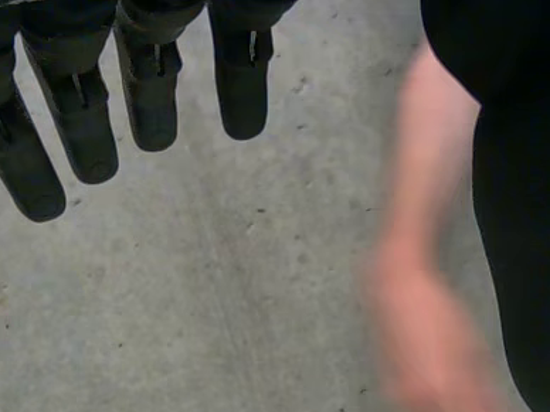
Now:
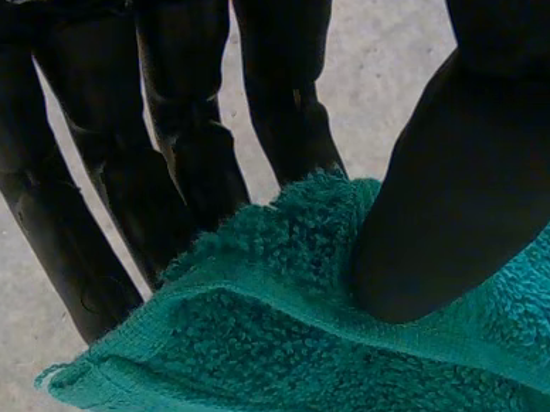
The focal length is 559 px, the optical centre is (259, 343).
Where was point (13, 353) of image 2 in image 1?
out of view
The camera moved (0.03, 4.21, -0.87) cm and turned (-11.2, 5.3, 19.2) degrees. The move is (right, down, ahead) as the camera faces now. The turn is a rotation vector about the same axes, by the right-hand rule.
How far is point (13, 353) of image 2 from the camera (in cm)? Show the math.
In image 1: out of view, so can't triangulate
Depth ≈ 61.4 cm
